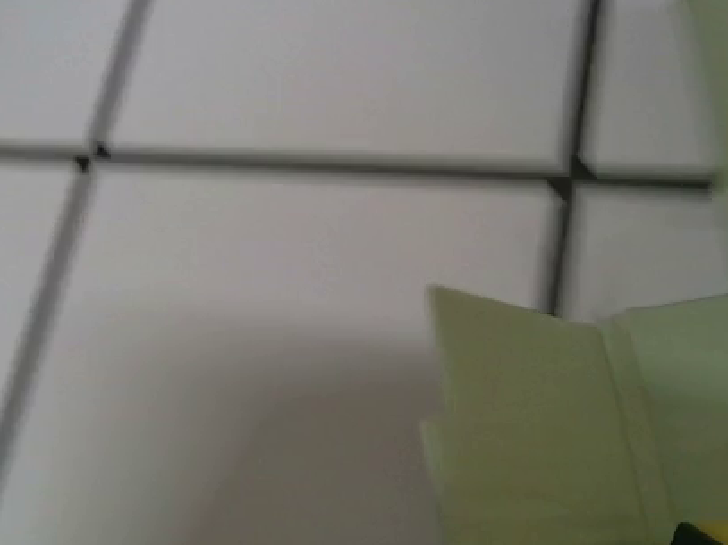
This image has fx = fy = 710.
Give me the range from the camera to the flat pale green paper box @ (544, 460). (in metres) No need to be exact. I'd estimate 0.10 m.
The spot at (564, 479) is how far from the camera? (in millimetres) Maybe 102 mm.
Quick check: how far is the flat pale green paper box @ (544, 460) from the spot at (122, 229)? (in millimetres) Looks like 93 mm.
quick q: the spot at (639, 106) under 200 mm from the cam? yes
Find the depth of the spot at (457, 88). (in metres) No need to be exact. Its depth is about 0.13 m.
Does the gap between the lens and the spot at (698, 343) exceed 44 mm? yes
